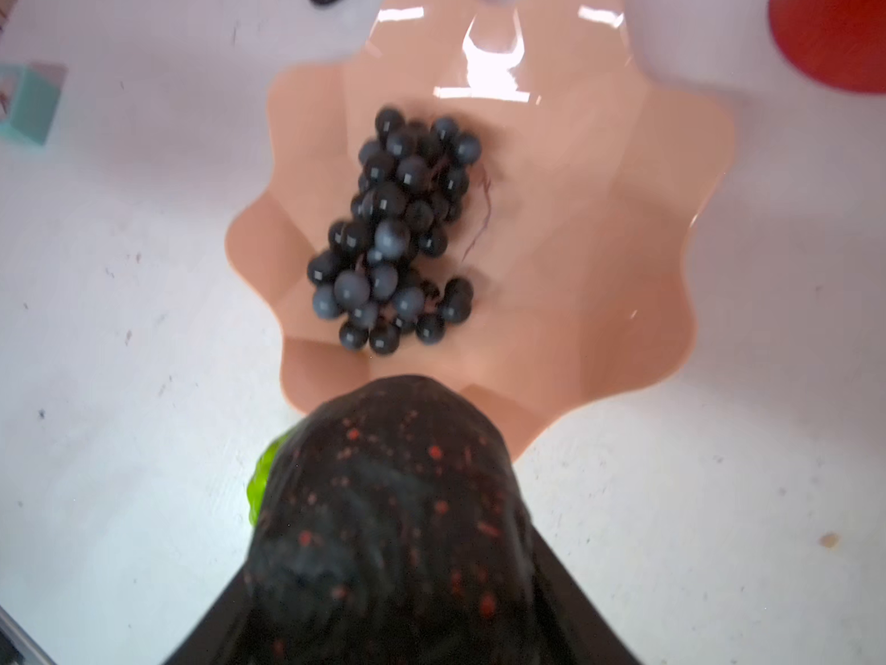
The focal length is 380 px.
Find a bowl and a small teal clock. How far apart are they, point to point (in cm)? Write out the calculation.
Bowl: pixel (604, 162), depth: about 21.4 cm
Small teal clock: pixel (16, 98), depth: about 35.5 cm
Difference across the image: about 48.3 cm
Depth difference = 35.5 - 21.4 = 14.1 cm
Straight-line distance = sqrt(difference across the image^2 + depth difference^2) = sqrt(48.3^2 + 14.1^2) = 50.3 cm
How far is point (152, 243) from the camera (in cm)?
32.8
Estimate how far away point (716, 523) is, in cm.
20.4
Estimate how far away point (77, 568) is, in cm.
30.4
